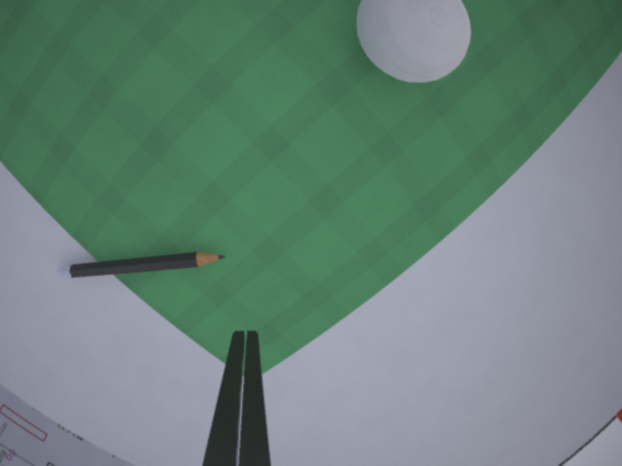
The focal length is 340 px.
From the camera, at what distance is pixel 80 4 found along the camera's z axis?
0.334 feet

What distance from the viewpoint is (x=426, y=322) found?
7.39 inches

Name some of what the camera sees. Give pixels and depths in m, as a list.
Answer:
- ball [414, 37]: 0.092 m
- pencil [137, 265]: 0.146 m

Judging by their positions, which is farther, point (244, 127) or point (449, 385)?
point (449, 385)

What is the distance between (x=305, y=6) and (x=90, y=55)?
0.096 meters

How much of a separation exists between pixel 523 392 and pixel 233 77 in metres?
0.320

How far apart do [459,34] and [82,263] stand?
192 millimetres

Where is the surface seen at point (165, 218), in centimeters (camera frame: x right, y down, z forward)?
(-6.7, -0.7, 14.6)

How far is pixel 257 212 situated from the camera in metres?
0.150

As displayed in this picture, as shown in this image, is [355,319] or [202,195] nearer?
[202,195]

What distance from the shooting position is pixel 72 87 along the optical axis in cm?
11.7

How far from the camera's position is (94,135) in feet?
0.417

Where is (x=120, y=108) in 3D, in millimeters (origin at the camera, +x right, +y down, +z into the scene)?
(-82, -55, 124)

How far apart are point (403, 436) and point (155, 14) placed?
317 mm

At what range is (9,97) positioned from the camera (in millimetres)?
111

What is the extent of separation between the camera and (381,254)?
166 millimetres

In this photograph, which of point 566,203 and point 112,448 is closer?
point 566,203

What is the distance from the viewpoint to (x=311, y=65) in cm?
12.9
